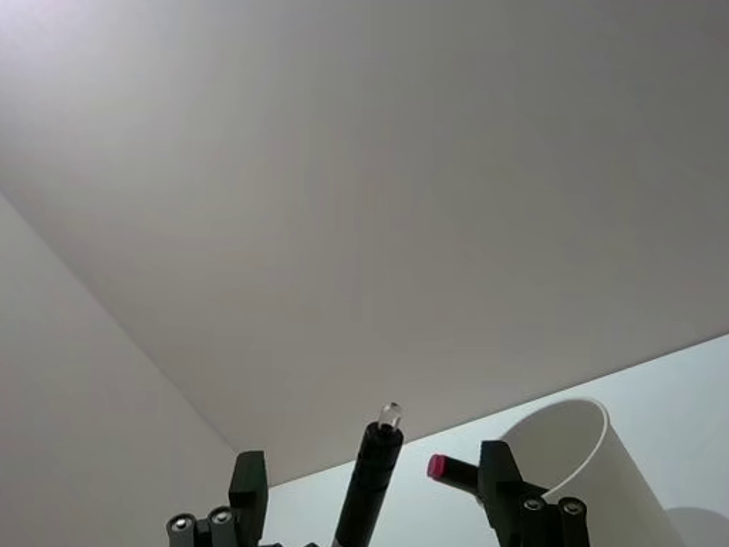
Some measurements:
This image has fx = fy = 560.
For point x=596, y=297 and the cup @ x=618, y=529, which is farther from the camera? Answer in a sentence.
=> It would be point x=596, y=297.
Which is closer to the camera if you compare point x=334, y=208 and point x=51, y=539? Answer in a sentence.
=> Point x=334, y=208 is closer to the camera.
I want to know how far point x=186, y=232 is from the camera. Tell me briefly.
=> Approximately 28.8 inches.
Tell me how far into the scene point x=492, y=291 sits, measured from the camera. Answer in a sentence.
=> It's about 22.7 inches away.
